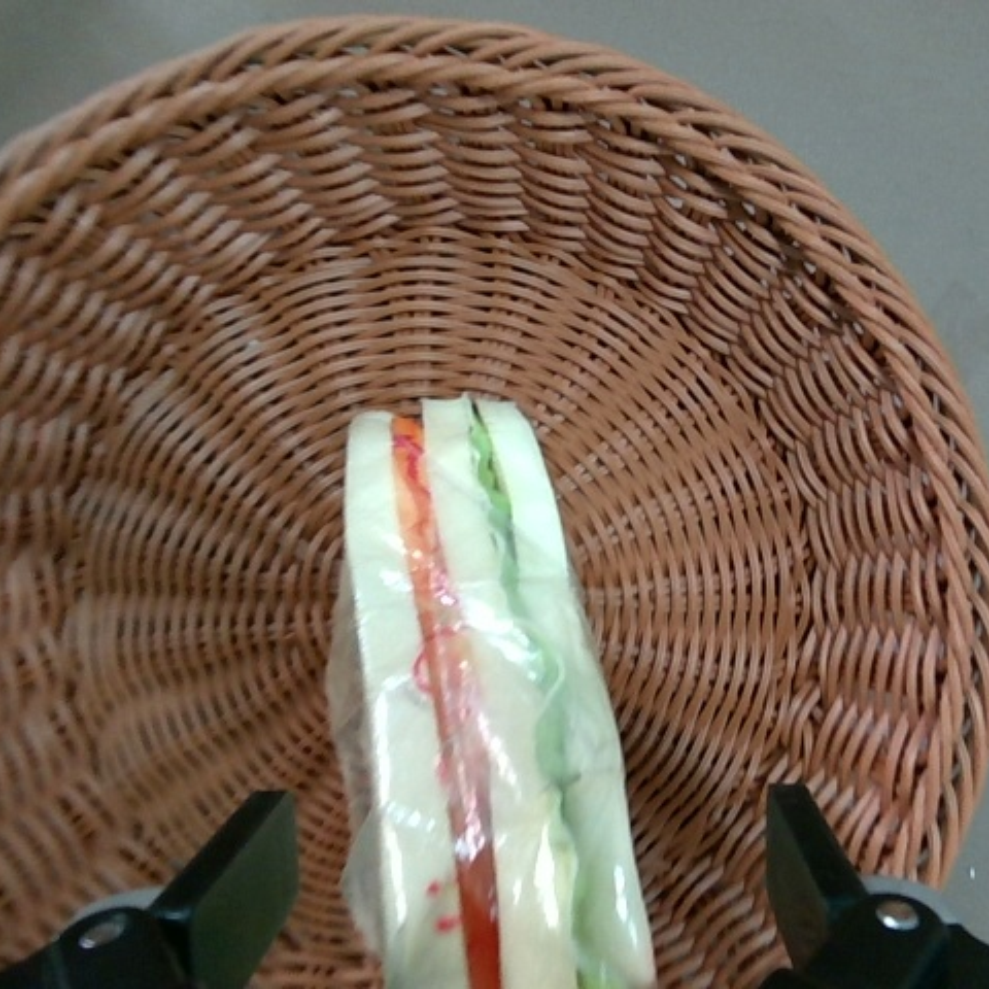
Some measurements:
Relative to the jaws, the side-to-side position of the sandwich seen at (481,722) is 0.8 cm left.
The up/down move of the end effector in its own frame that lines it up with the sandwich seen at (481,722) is 1.2 cm up.
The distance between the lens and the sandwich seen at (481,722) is 15.3 cm.
